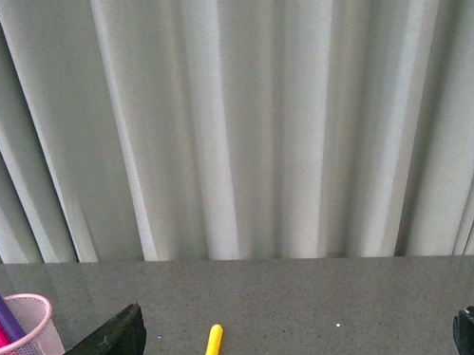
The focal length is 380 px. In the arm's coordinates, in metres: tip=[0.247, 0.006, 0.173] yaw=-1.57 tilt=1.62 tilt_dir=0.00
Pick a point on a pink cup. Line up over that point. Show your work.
Pink cup: pixel (10, 345)
Spot straight below the gripper: below the picture
Error right in the picture ≈ -0.244 m
Error up in the picture ≈ 0.179 m
Picture right, in the arm's axes = (cos(yaw), sin(yaw)) = (cos(-1.57), sin(-1.57)) = (0.001, -1.000)
Picture up, in the arm's axes = (-sin(yaw), cos(yaw)) = (1.000, 0.001)
Move = error right · picture right + error up · picture up = -0.244 · (0.001, -1.000) + 0.179 · (1.000, 0.001) = (0.179, 0.244) m
Goal = tip + move = (0.247, 0.006) + (0.179, 0.244) = (0.426, 0.250) m
Length of the move = √(0.179² + 0.244²) = 0.303 m
Lined up to begin with (within 0.02 m)? 0.303 ≥ 0.02, so no
